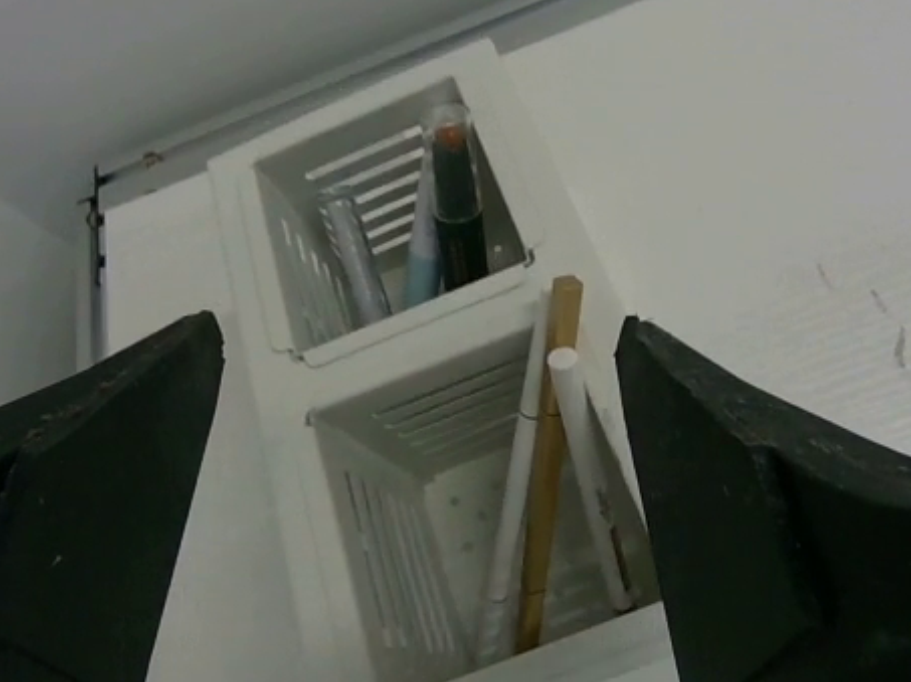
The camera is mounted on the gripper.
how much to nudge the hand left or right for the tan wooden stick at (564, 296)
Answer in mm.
35 mm right

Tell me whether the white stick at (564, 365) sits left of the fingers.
Nope

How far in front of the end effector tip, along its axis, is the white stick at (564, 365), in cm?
About 2 cm

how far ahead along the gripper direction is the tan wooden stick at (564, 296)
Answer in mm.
About 34 mm

